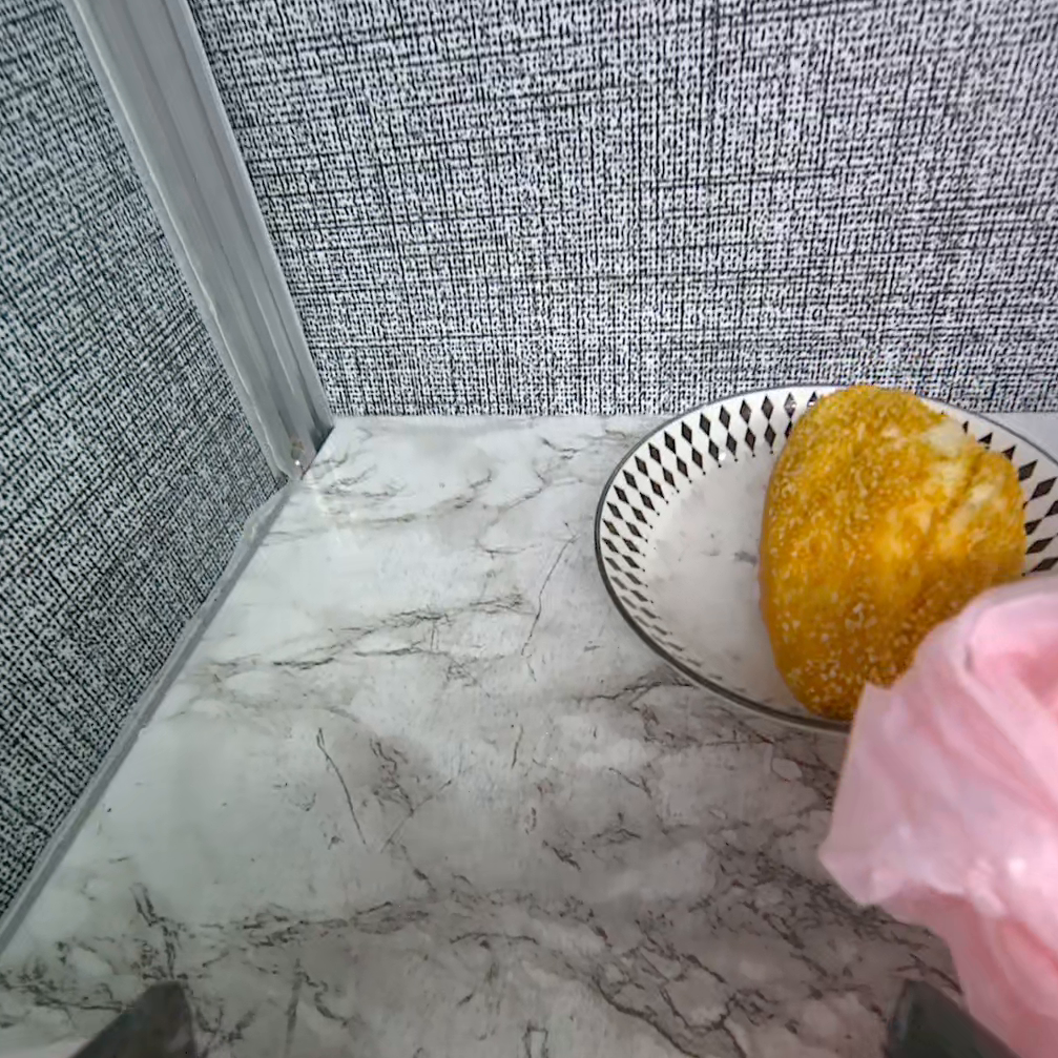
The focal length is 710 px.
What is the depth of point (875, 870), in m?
0.105
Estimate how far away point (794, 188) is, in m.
0.382
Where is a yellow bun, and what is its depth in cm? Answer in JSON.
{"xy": [884, 538], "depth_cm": 24.0}
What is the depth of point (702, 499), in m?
0.355
